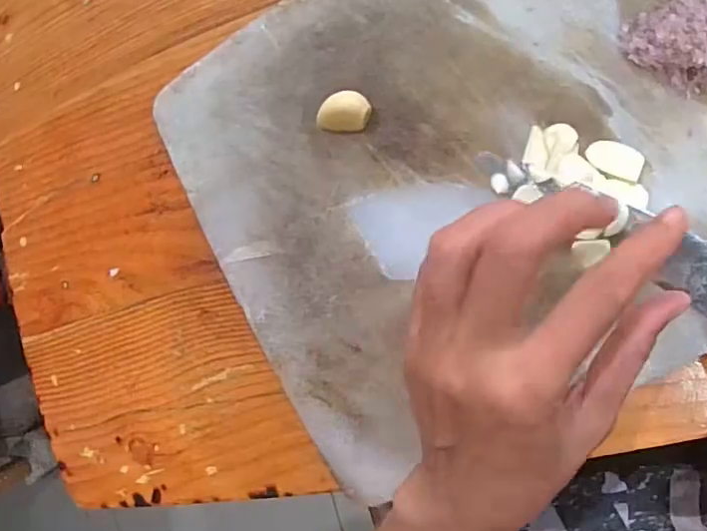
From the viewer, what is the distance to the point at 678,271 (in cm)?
21.2

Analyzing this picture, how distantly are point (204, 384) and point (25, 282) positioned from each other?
0.497ft

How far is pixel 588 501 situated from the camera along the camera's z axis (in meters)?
0.301

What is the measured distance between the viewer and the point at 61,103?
13.68 inches

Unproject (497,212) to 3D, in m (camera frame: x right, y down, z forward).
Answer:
(0.043, -0.017, 0.184)

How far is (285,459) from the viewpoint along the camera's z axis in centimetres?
31.8

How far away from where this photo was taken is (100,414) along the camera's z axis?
0.355 meters

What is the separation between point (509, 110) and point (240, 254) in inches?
5.73

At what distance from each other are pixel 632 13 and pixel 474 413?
7.56 inches

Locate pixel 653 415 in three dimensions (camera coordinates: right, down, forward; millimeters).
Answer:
(142, 70, 260)

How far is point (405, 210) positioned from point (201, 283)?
121mm

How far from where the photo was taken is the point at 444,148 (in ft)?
0.894

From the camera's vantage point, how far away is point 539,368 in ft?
0.579

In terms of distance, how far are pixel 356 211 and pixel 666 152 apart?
0.143m

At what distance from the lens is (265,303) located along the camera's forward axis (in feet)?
0.993

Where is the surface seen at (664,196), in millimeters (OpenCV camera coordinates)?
(134, -34, 243)

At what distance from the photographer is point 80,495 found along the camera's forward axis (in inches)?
14.51
